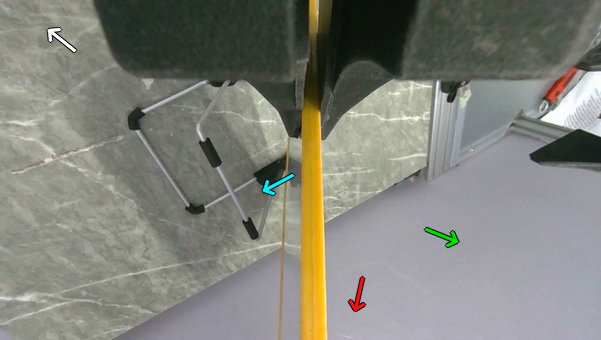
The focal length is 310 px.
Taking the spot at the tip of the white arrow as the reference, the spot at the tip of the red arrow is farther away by 193 millimetres.
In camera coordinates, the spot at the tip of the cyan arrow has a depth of 461 millimetres.
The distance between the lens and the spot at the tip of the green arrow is 527 millimetres.
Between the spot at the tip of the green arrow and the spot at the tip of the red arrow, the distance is 216 millimetres.
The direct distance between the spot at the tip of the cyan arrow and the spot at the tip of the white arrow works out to 299 millimetres.
